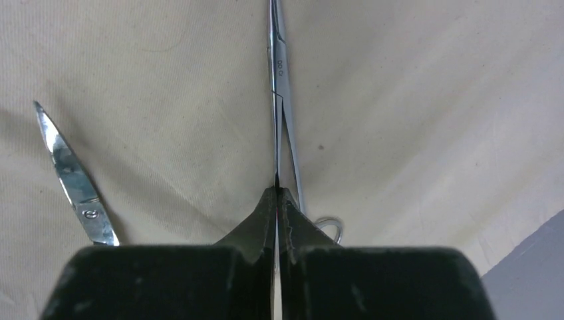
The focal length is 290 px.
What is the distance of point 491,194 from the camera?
24.4 centimetres

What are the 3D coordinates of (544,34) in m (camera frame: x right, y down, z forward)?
(0.157, -0.075, 0.170)

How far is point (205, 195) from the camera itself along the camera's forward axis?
138 mm

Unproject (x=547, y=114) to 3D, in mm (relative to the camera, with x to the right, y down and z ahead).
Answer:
(201, -35, 214)

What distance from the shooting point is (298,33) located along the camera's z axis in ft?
0.383

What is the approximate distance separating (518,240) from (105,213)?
399 millimetres

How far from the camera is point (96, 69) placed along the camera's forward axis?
3.84 inches

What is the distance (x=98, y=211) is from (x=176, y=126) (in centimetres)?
5.1

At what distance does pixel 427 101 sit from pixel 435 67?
0.060 ft

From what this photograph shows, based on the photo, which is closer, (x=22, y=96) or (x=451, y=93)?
(x=22, y=96)

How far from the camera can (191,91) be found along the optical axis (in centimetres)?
11.3

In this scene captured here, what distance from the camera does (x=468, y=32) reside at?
0.487ft

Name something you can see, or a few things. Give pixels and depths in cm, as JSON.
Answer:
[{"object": "beige cloth wrap", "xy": [412, 100], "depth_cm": 15.7}, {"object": "thin steel scissor-handled forceps", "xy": [276, 67], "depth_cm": 12.0}]

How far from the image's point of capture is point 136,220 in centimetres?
13.1

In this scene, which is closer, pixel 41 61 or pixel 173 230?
pixel 41 61

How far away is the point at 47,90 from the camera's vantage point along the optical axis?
0.095 meters

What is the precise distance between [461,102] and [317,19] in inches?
4.40

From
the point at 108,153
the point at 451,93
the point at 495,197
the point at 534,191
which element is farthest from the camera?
the point at 534,191
